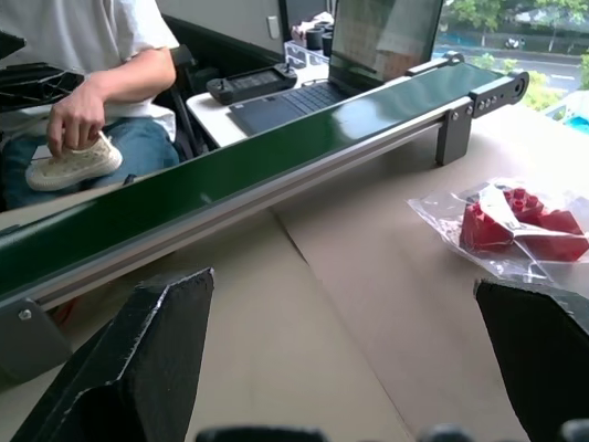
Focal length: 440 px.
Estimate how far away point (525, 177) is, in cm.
44.5
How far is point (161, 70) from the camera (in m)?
0.894
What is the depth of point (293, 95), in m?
0.873
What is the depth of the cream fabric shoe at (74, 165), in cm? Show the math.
Actual size ≈ 15.6 cm
Edges: (29, 185), (116, 148)
Size in the image = √((116 - 29)² + (185 - 148)²) = 95 px
Distance = focal length × actual size / size in the image = 440 × 15.6 / 95 = 72.3 cm
